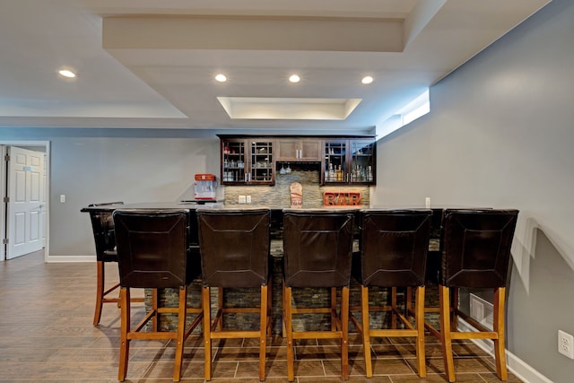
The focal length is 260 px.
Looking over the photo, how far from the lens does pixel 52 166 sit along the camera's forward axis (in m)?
4.41

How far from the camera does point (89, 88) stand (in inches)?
124

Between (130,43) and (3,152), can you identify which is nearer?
(130,43)

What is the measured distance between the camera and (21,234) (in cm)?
473

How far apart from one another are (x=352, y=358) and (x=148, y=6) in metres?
2.89

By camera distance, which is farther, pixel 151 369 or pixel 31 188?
pixel 31 188

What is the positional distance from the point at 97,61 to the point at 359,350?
3.48 metres

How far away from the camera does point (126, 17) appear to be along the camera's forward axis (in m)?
1.84

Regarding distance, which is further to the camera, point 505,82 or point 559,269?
point 505,82

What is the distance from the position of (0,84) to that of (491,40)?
502 centimetres

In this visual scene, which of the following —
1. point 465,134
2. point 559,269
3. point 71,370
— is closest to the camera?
point 559,269

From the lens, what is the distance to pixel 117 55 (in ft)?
6.43

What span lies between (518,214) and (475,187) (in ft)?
1.30

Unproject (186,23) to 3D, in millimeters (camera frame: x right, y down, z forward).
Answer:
(-740, -1230, 1873)

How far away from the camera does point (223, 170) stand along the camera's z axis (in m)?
4.27

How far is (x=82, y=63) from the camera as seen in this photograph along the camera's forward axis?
98.3 inches

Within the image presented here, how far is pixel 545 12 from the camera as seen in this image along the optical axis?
1.51 meters

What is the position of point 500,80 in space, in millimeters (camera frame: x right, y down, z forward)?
(1529, -799, 1834)

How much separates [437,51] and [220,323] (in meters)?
2.76

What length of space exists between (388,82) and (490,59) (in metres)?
0.82

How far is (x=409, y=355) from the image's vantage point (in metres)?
1.92

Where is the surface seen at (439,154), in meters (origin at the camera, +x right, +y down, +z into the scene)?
(1.50, -0.36, 2.51)

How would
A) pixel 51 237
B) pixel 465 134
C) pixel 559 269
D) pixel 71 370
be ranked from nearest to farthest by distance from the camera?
pixel 559 269 < pixel 71 370 < pixel 465 134 < pixel 51 237
